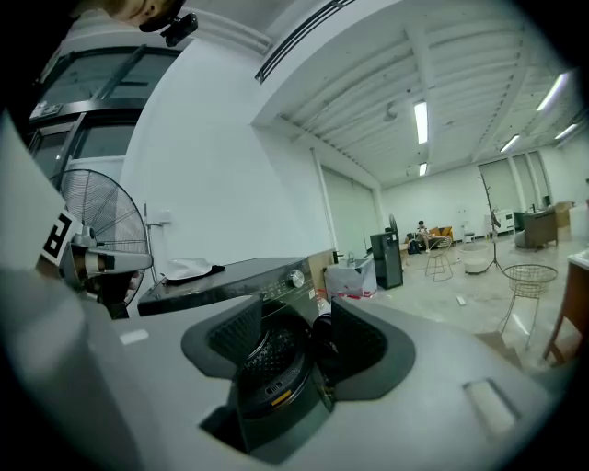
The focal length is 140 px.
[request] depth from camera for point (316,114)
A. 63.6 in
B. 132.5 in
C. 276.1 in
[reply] A. 63.6 in
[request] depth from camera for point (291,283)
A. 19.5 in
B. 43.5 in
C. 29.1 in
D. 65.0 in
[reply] A. 19.5 in
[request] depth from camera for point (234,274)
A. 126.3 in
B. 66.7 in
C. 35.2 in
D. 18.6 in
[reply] D. 18.6 in
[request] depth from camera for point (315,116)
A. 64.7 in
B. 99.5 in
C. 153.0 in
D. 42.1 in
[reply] A. 64.7 in
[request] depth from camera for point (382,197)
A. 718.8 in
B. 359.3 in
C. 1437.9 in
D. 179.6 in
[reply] D. 179.6 in
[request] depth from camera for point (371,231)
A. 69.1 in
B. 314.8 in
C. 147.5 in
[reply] C. 147.5 in
